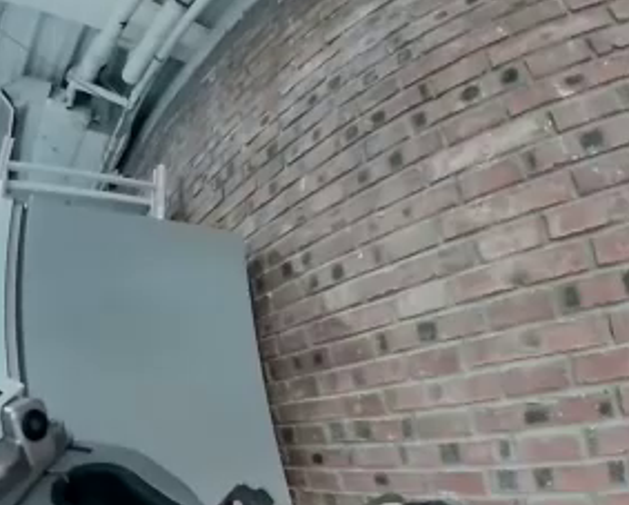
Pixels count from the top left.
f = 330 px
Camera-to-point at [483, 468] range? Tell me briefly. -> The depth at the point at [483, 468] is 44.4 cm.
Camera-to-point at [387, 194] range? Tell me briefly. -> The depth at the point at [387, 194] is 68.6 cm.
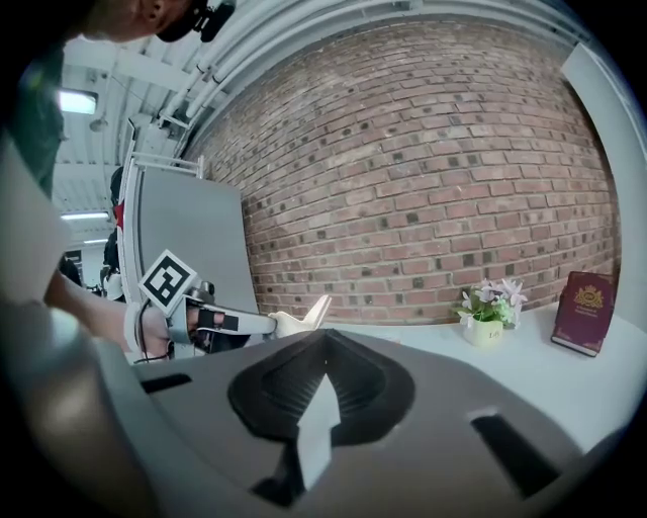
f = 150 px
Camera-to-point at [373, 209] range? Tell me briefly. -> The depth at the point at [373, 209] is 54.7 cm.
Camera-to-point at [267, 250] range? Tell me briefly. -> The depth at the point at [267, 250] is 79.4 cm.
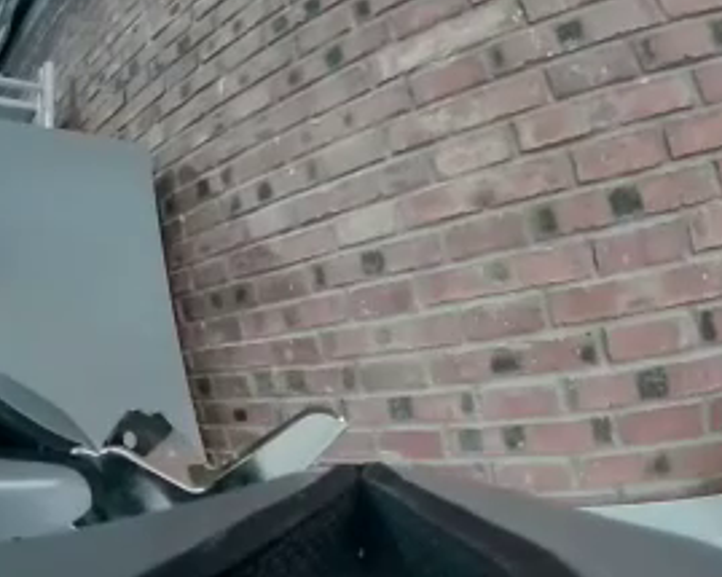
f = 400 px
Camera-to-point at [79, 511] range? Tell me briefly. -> The depth at the point at [79, 511] is 13.1 cm.
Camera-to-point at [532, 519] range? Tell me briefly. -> The depth at the point at [532, 519] is 6.6 cm.
